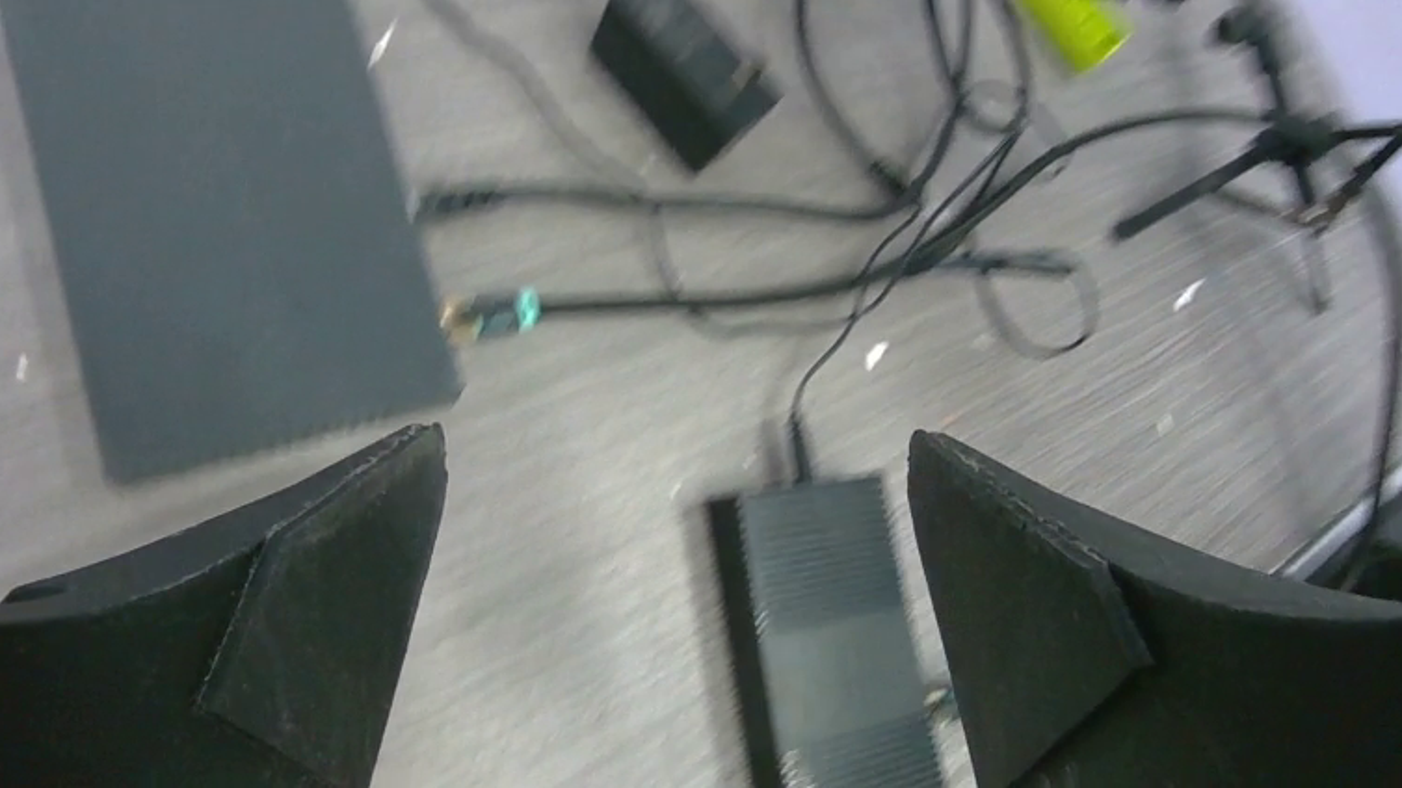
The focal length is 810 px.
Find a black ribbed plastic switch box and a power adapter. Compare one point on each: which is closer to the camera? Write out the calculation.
Black ribbed plastic switch box: at (837, 733), depth ≈ 27.7 cm
Power adapter: at (696, 82), depth ≈ 30.8 cm
Comparison: 27.7 < 30.8
Answer: black ribbed plastic switch box
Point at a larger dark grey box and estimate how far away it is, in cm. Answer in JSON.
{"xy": [242, 259], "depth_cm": 24.4}
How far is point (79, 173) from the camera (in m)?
0.23
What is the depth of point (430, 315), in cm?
26.2
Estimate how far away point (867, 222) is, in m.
0.38
